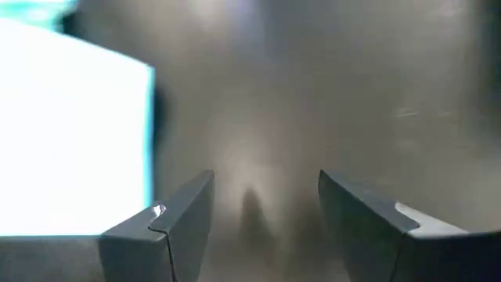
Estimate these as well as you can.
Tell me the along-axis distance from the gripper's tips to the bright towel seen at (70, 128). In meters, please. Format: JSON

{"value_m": 0.047}

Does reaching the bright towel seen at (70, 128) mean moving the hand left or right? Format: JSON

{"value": "left"}

